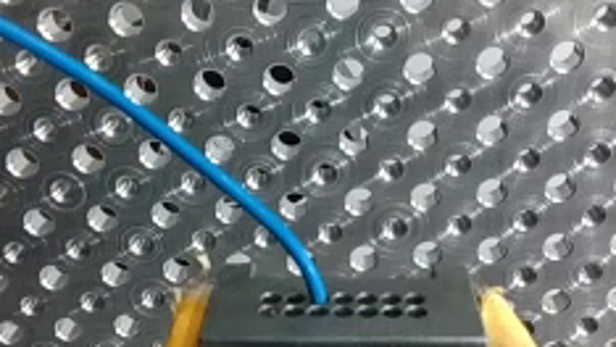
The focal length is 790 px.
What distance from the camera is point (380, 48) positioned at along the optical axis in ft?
0.729

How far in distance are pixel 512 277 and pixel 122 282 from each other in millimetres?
125

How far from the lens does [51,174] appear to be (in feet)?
0.797

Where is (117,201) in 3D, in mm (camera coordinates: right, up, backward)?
(-59, -9, -245)

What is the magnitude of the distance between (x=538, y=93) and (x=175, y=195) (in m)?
0.112

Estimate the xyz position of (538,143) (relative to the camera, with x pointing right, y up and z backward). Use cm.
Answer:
(6.7, 0.9, -23.1)

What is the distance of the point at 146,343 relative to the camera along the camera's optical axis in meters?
0.266

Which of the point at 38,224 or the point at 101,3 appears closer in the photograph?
the point at 101,3

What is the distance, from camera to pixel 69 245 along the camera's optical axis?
0.253 m

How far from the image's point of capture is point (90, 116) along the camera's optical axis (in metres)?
0.235

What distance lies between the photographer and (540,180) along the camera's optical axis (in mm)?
235

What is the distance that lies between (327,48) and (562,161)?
77 millimetres

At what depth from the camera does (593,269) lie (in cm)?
24.7

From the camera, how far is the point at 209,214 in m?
0.246

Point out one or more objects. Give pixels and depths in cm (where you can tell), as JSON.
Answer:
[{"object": "blue cable", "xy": [56, 53]}, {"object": "black connector", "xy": [343, 319], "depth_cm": 11.9}]

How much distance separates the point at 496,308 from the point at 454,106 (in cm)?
10.9

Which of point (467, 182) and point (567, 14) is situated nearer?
point (567, 14)
